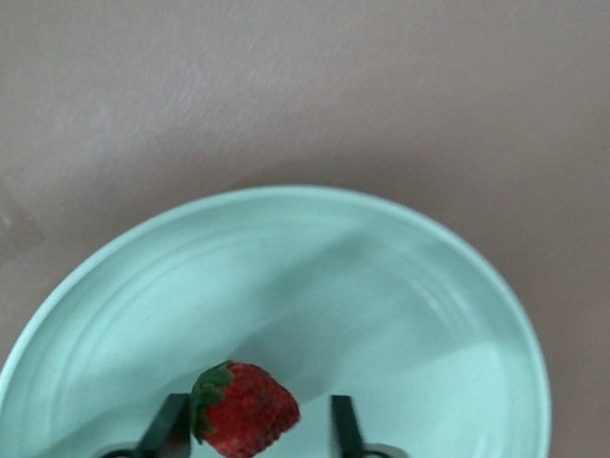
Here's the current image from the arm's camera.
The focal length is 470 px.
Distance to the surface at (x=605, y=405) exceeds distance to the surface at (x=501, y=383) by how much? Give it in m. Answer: 0.033
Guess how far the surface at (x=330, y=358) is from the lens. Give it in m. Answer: 0.178
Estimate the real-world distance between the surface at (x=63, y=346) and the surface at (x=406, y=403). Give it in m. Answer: 0.127
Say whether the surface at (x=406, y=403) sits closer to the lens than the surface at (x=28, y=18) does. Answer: No
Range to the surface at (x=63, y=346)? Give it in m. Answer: 0.150
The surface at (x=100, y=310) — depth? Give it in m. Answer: 0.152
